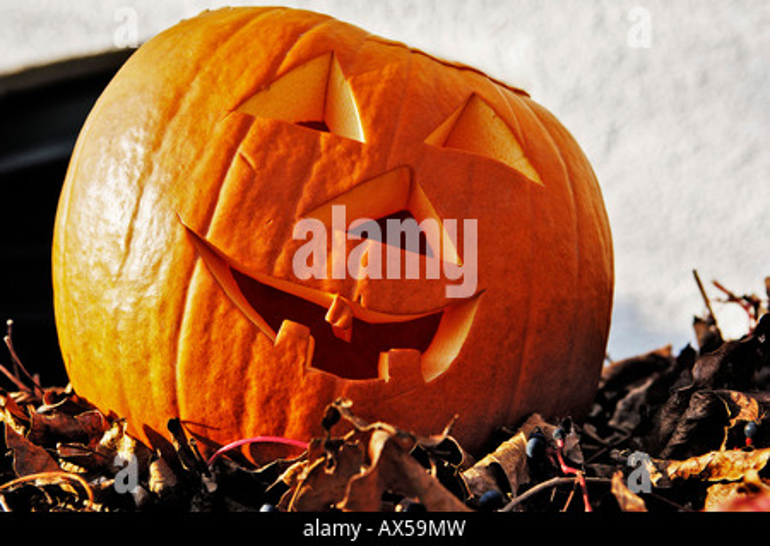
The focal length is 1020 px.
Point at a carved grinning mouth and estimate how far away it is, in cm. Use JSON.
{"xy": [356, 319], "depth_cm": 52.3}
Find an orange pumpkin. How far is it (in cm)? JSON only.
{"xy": [284, 163], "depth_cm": 51.0}
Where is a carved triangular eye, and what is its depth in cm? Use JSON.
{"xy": [310, 100], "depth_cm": 54.4}
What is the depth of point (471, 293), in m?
0.523
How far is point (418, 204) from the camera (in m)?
0.532
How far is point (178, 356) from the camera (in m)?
0.505
